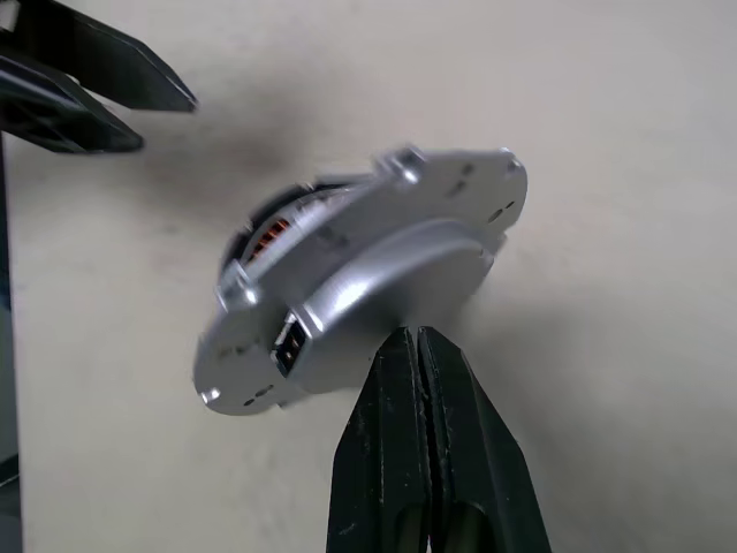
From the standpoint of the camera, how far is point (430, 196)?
0.089m

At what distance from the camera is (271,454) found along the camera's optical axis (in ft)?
0.485

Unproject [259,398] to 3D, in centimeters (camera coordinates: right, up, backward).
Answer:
(-2.5, -3.0, -11.5)

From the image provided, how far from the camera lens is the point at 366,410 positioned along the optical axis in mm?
71

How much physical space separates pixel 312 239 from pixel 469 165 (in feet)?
0.108

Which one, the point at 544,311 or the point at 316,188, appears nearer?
the point at 316,188

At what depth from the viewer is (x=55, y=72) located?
5.66 inches

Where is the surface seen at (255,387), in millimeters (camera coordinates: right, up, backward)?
(-26, -27, -111)

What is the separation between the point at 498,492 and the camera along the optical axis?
6.1 cm

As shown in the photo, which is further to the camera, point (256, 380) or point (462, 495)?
point (256, 380)

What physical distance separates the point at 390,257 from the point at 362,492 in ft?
0.144

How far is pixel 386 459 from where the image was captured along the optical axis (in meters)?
0.063

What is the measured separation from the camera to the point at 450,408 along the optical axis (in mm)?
71

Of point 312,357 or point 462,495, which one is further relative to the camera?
point 312,357

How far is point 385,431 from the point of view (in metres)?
0.066

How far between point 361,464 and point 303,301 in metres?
0.035

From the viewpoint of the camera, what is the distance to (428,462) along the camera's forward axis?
65 mm

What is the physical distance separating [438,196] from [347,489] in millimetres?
56

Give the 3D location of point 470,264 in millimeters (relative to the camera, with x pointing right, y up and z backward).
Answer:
(25, 3, -105)

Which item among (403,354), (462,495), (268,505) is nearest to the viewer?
(462,495)

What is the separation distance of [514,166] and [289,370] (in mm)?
63

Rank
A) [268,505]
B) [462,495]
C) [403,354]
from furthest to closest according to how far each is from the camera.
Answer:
[268,505] → [403,354] → [462,495]

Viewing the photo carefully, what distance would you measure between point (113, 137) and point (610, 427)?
181mm
